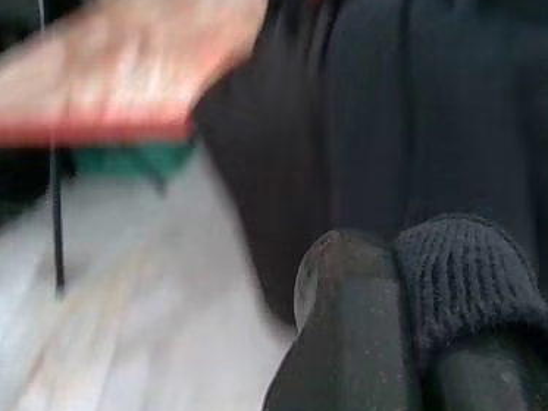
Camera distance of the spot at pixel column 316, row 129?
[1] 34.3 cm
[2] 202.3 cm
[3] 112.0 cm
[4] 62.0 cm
1
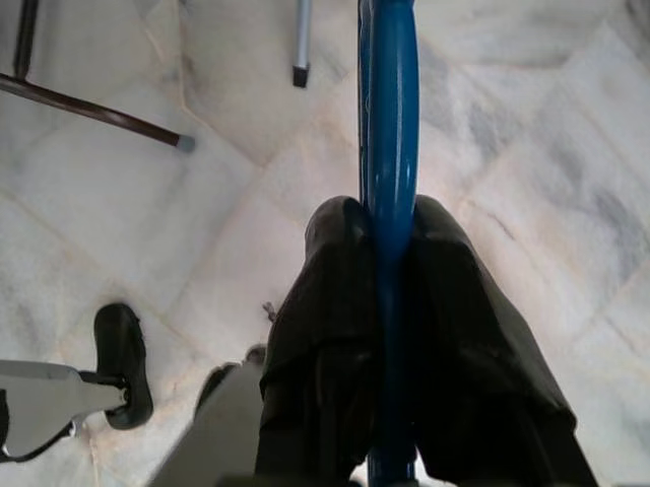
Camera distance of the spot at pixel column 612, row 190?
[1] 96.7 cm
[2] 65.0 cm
2
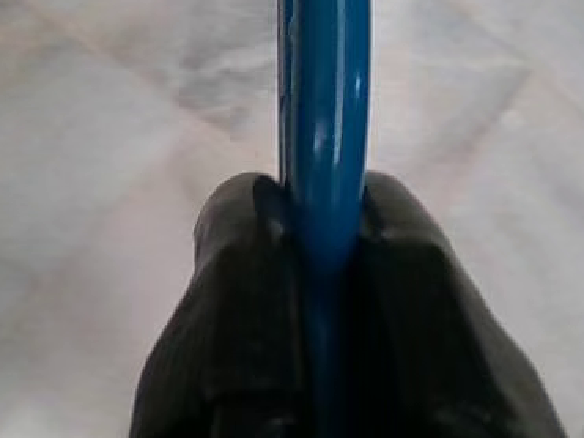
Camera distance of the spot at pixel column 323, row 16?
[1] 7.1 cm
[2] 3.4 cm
1
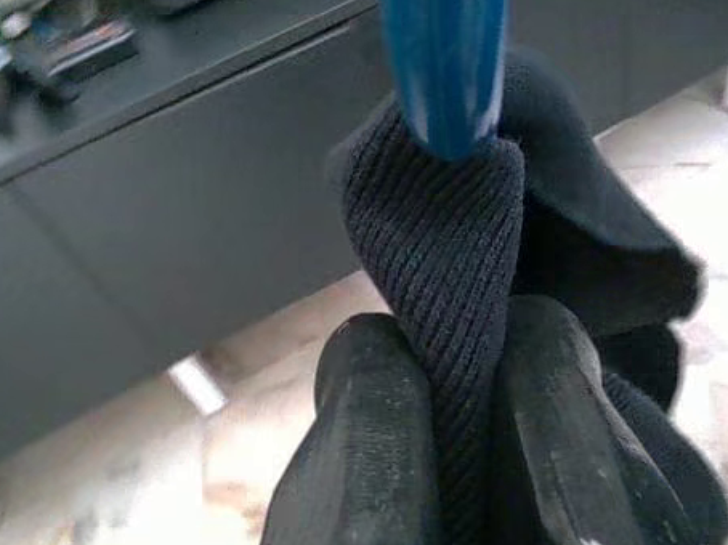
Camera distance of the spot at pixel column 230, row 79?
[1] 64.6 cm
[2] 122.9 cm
1
